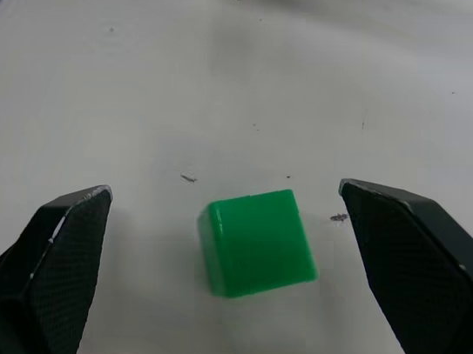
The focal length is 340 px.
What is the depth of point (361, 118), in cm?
14.6
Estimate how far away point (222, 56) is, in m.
0.149
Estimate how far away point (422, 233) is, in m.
0.066
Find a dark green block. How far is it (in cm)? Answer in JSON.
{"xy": [255, 245], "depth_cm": 9.4}
